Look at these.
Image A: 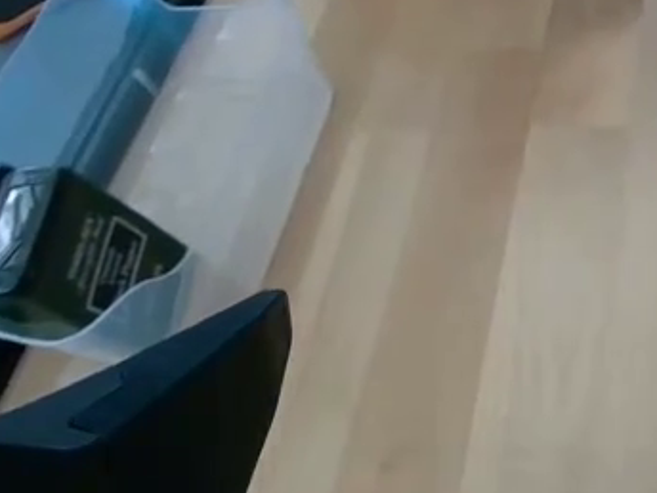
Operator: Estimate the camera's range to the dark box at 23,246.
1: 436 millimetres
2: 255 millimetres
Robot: 2
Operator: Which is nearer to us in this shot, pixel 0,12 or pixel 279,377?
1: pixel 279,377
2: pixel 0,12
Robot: 1
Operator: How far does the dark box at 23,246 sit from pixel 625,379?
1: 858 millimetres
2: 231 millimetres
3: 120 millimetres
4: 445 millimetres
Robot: 2
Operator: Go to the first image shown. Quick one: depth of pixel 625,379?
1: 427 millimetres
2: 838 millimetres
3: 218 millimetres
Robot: 3
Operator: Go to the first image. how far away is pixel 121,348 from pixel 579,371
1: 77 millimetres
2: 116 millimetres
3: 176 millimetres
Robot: 3
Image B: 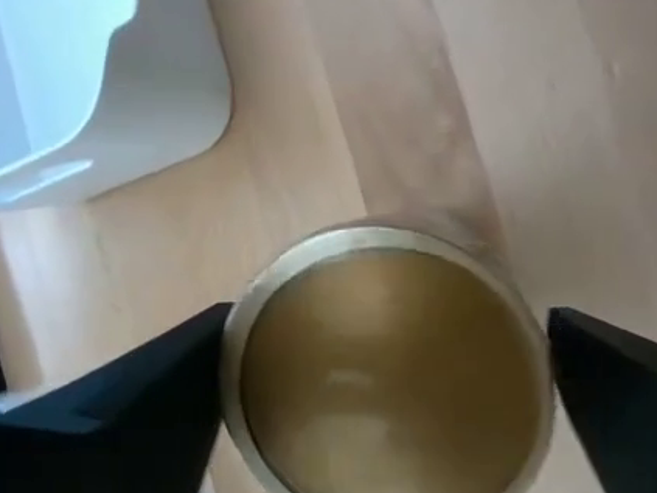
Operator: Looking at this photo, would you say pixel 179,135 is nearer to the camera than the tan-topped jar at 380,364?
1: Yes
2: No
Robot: 2
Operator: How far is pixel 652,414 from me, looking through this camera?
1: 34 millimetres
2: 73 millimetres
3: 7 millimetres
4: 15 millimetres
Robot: 2
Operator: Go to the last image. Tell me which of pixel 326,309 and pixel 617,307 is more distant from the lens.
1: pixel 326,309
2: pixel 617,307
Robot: 2
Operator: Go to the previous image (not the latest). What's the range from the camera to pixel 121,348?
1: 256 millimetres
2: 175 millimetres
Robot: 1
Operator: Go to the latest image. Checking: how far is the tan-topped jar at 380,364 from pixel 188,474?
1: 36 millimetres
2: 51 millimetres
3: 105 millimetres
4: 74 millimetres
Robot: 1
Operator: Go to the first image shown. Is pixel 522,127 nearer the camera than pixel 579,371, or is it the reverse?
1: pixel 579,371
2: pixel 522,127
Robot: 1
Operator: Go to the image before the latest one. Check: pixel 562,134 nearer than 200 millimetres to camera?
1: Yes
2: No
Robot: 2
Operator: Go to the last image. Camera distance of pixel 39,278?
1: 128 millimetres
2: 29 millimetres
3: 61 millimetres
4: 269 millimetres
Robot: 4
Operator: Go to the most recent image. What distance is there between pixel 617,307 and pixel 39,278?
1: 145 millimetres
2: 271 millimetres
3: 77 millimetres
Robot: 2
